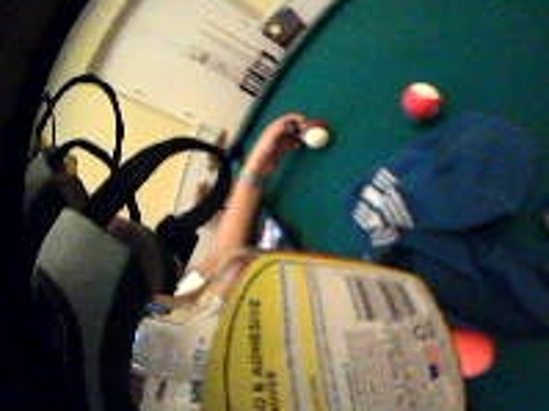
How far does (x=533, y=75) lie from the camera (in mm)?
114

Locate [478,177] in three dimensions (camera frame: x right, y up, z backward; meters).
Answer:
(0.183, 0.026, -0.145)

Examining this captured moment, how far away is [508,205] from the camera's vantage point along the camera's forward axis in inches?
4.72

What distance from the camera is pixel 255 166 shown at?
0.464 meters

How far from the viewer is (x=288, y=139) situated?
46.7 cm

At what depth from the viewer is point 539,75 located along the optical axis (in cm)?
10.7

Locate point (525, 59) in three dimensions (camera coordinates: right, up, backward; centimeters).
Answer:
(31.5, 22.0, -12.2)

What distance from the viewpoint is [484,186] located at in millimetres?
140

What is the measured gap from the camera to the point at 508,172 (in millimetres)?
124

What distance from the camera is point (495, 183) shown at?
0.132m

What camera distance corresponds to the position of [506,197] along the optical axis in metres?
0.123

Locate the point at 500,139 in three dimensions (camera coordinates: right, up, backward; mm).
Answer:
(211, 68, -132)
